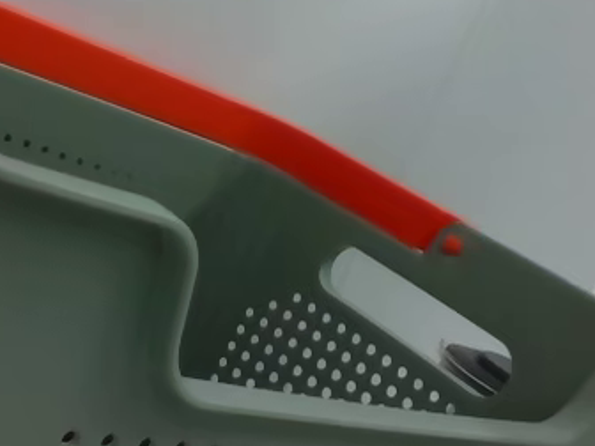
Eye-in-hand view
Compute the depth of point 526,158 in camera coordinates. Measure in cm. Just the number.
80.5
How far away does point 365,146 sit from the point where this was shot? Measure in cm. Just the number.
66.0
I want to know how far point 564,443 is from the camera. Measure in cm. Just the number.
34.7
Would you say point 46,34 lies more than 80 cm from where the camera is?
no
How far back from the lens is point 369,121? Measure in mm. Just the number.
652
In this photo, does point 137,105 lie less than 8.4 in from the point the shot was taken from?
no
